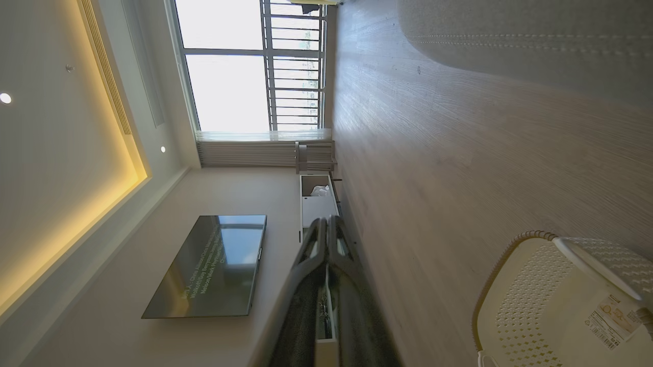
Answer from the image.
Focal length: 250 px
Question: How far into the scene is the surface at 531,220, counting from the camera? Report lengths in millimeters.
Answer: ~526 millimeters

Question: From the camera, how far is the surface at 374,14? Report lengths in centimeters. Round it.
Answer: ~154 centimeters

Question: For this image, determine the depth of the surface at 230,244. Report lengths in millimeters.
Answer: ~2244 millimeters

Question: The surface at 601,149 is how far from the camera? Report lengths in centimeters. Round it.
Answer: ~39 centimeters

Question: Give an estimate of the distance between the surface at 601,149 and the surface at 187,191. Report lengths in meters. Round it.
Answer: ~3.52 meters

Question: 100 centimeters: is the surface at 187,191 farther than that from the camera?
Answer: yes

